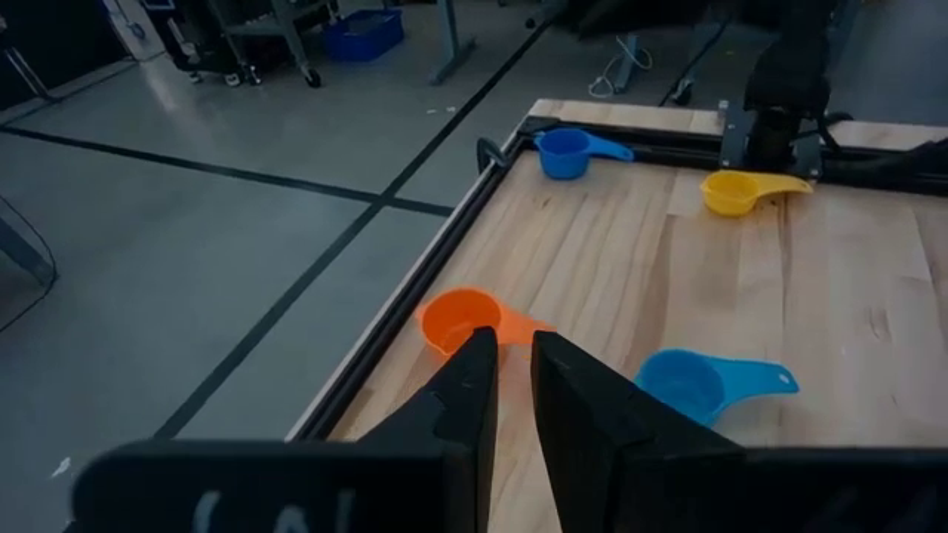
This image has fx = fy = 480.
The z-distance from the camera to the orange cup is 20.3 inches.
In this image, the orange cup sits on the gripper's left.
